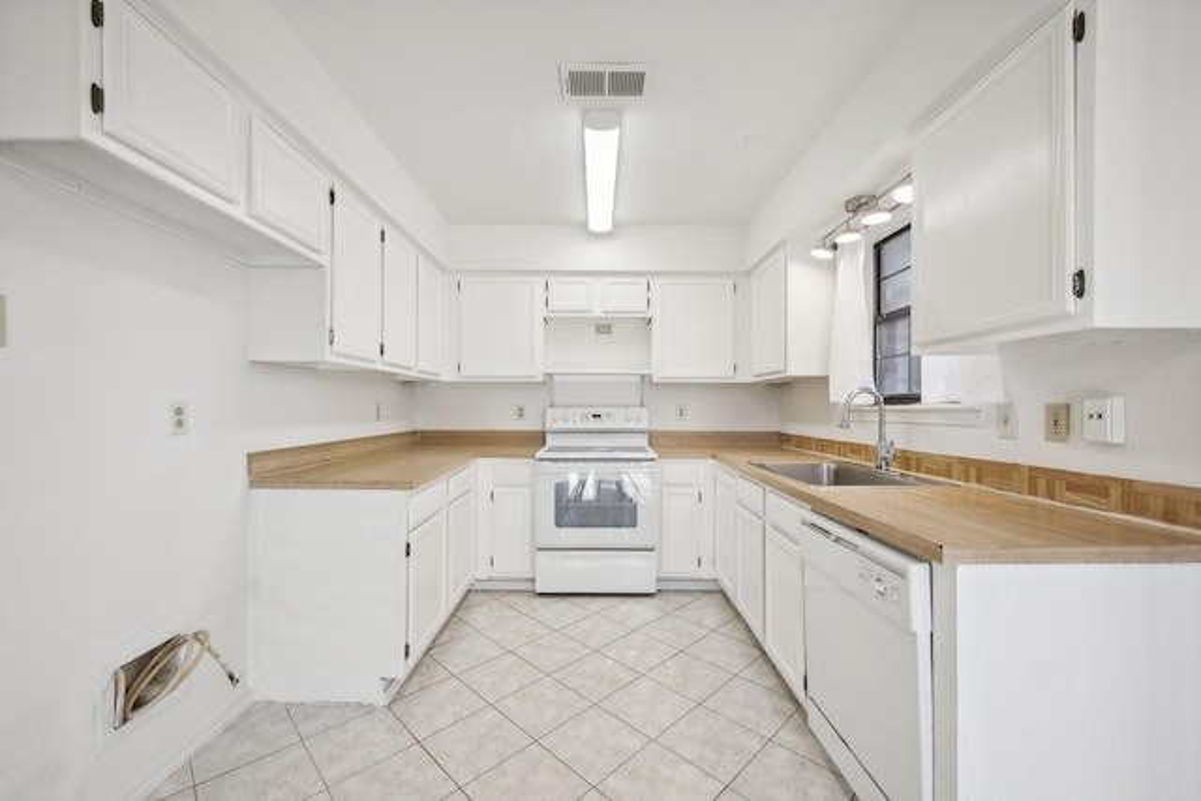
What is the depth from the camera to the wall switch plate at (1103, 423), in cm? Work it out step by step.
Edges: (1103, 397), (1103, 444)
True span across the view ≈ 11.9 cm
Span in pixels = 444 - 397 = 47 px
Focal length ≈ 450 px
Distance = focal length · true span / span in pixels = 450 · 11.9 / 47 = 113.9 cm
